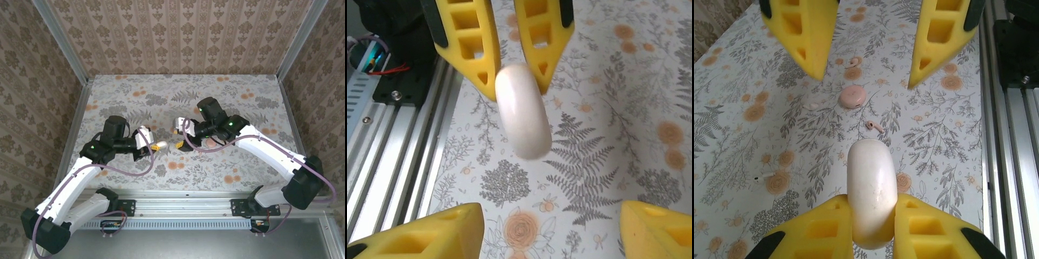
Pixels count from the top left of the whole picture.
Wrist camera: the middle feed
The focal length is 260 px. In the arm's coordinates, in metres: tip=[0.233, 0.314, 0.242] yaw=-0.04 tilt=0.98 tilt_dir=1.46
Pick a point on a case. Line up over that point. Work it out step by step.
Case: at (523, 111)
Spot straight below the gripper: (529, 251)
Gap right in the picture ~ -0.012 m
Gap up in the picture ~ 0.042 m
Picture right, in the arm's axes = (cos(yaw), sin(yaw)) = (cos(-0.04), sin(-0.04)) = (0.999, -0.040)
Picture up, in the arm's axes = (-sin(yaw), cos(yaw)) = (0.040, 0.999)
Move = gap right * picture right + gap up * picture up = -0.012 * (0.999, -0.040) + 0.042 * (0.040, 0.999) = (-0.010, 0.042) m
Goal = tip + move = (0.233, 0.314) + (-0.010, 0.042) = (0.223, 0.356) m
Length of the move = sqrt((-0.010)**2 + 0.042**2) = 0.043 m
Lined up before moving (within 0.02 m)? 0.043 >= 0.02, so no
